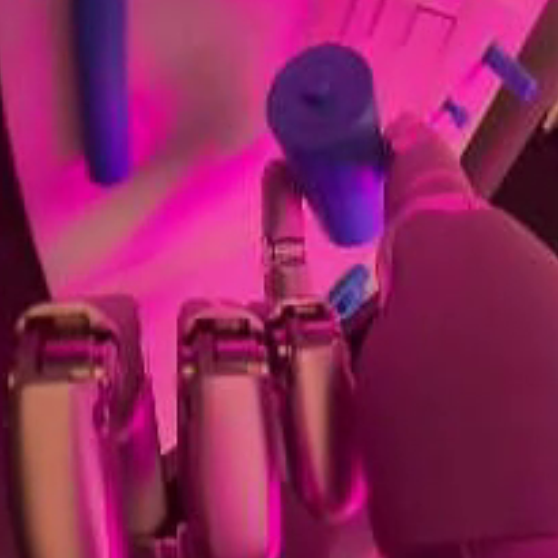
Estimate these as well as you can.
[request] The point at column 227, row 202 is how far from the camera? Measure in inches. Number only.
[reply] 6.6
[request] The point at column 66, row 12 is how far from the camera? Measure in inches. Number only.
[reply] 3.1
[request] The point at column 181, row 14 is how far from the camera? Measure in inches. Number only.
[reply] 3.9
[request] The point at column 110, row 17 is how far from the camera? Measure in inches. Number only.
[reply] 3.0
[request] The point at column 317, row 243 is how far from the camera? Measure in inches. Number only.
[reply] 10.2
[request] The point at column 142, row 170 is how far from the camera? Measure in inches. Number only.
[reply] 5.1
